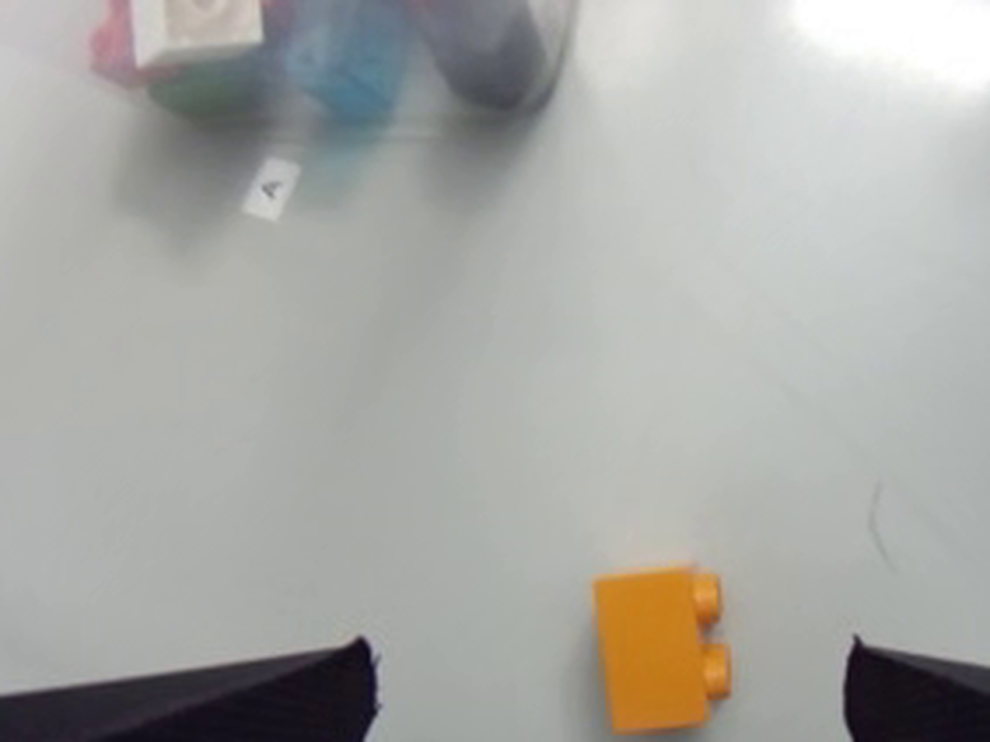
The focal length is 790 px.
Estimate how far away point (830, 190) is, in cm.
18.3
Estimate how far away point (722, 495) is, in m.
0.183
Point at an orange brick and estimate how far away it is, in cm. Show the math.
Position in the image: (666, 649)
Edges: (653, 568), (671, 728)
Span in the image = √((671 - 653)² + (728 - 568)²) = 161 px
Real span ≈ 3.2 cm
Depth = focal length · real span / span in the image = 790 · 3.2 / 161 = 15.7 cm
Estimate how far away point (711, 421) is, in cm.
18.4
